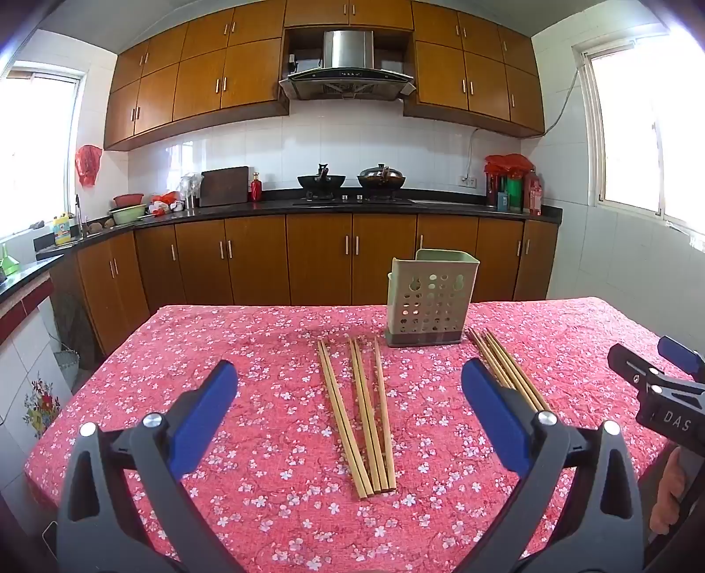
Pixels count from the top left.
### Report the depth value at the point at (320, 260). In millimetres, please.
1573 millimetres

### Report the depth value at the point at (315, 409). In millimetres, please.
289 millimetres

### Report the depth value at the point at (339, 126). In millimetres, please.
1798 millimetres

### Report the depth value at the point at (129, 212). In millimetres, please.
1587 millimetres

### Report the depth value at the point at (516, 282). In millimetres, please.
1696 millimetres

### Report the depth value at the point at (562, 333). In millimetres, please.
429 millimetres

